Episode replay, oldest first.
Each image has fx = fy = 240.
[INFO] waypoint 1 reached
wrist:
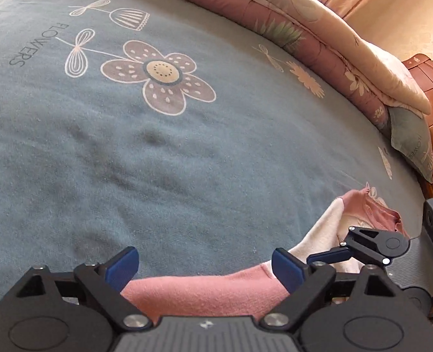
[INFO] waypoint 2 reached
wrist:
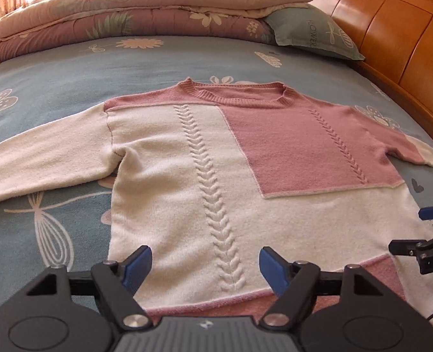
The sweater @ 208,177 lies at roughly 25.5 cm from the camera.
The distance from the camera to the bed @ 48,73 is 42.9 cm.
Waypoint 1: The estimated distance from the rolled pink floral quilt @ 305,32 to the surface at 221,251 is 74.5 cm.
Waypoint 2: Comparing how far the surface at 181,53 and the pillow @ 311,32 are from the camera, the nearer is the surface at 181,53.
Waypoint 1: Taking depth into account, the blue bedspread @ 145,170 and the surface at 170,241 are 7.7 cm apart.
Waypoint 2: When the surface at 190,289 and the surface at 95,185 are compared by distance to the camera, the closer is the surface at 190,289.
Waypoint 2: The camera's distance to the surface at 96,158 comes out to 24.8 cm.
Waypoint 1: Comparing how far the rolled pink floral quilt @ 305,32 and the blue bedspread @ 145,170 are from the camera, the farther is the rolled pink floral quilt.
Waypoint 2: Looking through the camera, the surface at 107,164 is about 23.6 cm away.
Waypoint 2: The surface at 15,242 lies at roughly 16.1 cm from the camera.
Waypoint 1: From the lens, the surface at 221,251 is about 23.1 cm away.
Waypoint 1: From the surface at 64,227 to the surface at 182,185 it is 12.6 cm.
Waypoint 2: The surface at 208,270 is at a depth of 18.1 cm.
